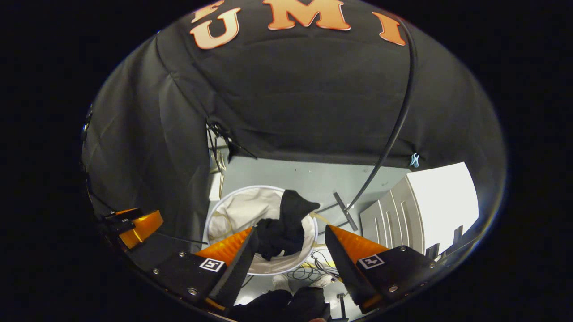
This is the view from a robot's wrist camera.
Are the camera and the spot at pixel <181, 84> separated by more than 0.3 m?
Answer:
yes
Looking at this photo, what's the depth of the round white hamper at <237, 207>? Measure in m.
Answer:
Estimated at 0.524 m.
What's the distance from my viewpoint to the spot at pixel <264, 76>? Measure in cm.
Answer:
About 63.7 cm.
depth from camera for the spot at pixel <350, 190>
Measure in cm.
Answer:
Somewhere near 102.0 cm.
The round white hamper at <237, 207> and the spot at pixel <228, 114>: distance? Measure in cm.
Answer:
That's roughly 75.5 cm.
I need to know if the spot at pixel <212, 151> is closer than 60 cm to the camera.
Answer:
no
